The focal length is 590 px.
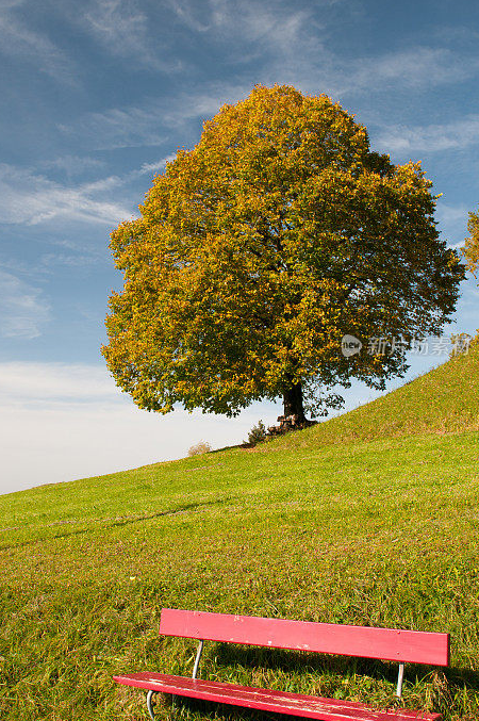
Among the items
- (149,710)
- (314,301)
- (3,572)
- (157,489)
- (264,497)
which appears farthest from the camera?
(314,301)

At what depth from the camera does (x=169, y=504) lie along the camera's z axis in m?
14.8

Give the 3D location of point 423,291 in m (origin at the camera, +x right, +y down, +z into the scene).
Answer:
(8.57, -3.25, 27.67)

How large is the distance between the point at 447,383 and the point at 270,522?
14875 millimetres

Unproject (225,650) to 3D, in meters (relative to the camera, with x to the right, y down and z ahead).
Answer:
(-0.15, 3.07, 6.34)

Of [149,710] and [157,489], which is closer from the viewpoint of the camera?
[149,710]

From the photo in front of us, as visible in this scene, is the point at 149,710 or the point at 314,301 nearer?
the point at 149,710

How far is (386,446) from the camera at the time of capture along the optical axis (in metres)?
18.8

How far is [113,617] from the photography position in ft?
23.3

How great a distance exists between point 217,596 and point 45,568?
12.3 ft

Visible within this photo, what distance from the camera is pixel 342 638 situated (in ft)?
16.5

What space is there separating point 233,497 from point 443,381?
41.5 feet

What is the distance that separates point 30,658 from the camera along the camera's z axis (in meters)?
6.76

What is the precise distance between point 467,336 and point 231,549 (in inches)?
1135

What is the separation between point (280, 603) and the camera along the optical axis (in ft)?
21.8

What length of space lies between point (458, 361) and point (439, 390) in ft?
10.6

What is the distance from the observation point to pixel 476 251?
1633 inches

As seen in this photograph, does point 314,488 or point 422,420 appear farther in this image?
point 422,420

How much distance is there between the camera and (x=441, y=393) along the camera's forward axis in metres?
22.5

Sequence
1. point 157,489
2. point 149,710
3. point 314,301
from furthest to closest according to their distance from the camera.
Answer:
point 314,301 → point 157,489 → point 149,710

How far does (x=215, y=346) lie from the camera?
81.9 ft

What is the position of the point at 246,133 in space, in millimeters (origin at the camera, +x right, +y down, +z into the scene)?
(306, -10106, 26018)

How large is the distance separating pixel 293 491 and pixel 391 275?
1461 centimetres
